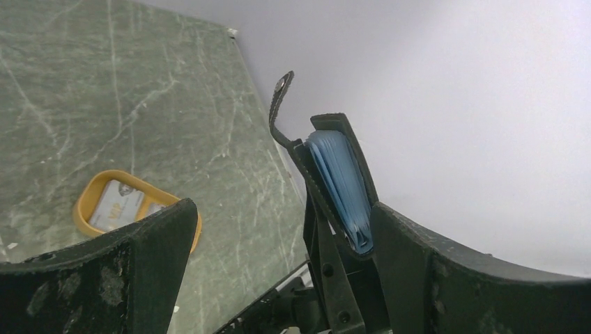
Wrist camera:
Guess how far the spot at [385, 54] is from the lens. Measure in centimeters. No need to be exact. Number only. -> 70
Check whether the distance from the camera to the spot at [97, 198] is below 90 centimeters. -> yes
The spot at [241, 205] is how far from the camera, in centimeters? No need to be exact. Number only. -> 69
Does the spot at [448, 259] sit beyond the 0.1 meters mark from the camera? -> no
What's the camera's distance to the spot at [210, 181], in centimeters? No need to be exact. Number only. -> 65
